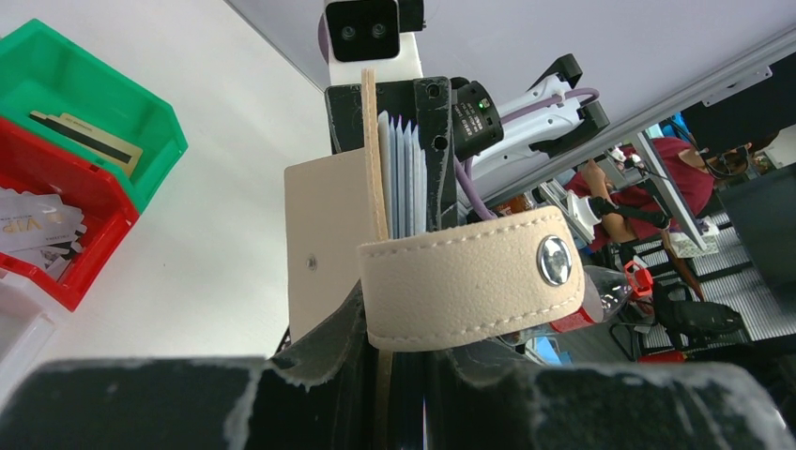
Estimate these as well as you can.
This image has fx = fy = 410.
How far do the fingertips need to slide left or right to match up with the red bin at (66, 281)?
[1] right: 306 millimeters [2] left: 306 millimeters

[2] left: 306 millimeters

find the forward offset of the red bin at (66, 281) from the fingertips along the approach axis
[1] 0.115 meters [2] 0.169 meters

[1] 0.115 meters

